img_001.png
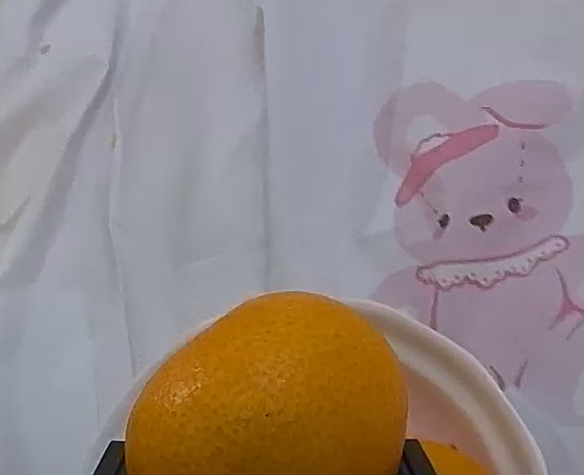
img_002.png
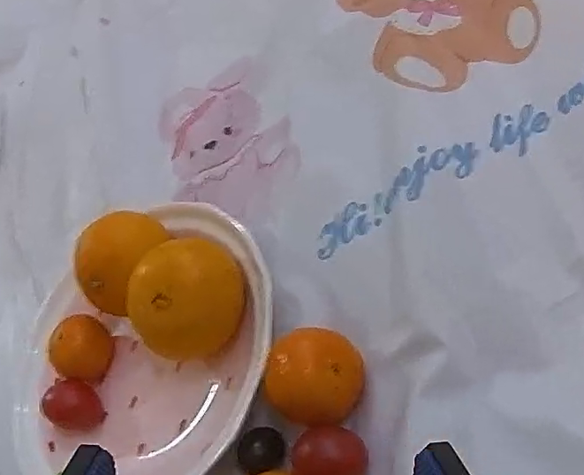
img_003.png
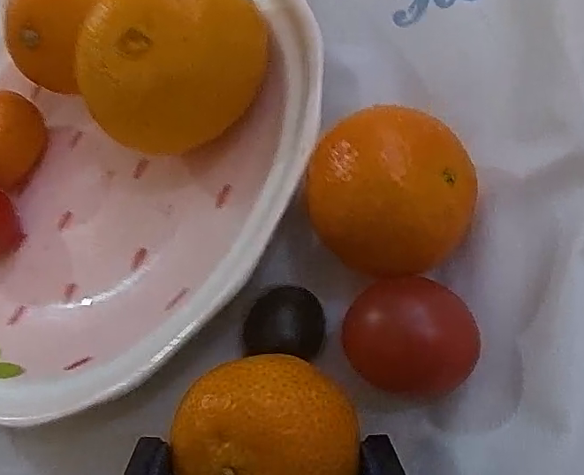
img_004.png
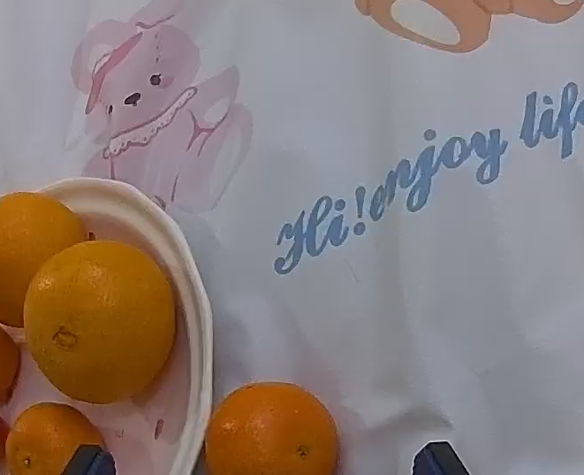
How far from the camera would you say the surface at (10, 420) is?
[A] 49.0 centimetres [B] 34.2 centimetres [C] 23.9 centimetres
C
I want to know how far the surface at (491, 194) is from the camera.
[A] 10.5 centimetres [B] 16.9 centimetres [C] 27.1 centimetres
B
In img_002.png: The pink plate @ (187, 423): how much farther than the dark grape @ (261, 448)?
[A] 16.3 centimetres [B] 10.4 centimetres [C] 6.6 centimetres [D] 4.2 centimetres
D
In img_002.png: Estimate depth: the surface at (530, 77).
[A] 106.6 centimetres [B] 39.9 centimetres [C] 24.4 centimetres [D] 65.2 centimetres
C
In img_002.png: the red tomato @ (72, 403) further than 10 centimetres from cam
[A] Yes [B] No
A
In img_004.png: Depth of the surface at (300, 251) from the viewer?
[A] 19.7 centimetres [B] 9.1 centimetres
A
